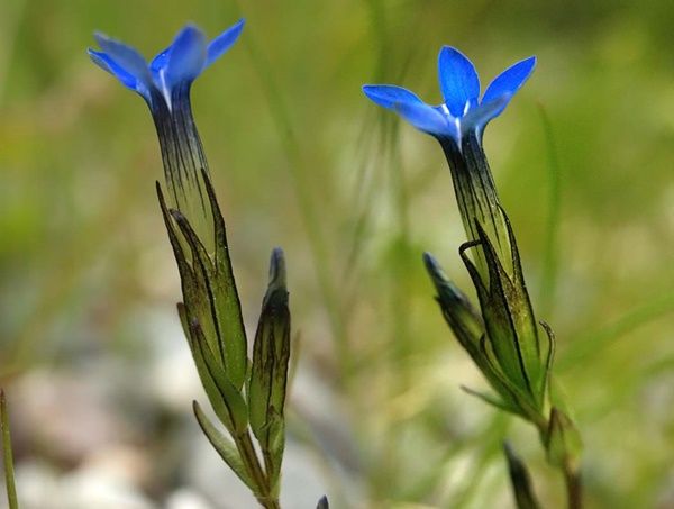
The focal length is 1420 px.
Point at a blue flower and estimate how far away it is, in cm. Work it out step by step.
Pixel: (455, 98)
Opposite edges: (370, 98), (527, 78)
Size in pixels = sqrt((527 - 370)^2 + (98 - 78)^2) = 158 px
Physical size: about 1.4 cm
Depth = focal length * physical size / size in pixels = 1420 * 1.4 / 158 = 12.6 cm
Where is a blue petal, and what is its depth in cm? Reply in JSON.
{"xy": [457, 81], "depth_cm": 12.6}
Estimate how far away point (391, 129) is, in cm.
18.6
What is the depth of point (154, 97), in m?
0.131
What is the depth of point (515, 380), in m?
0.140
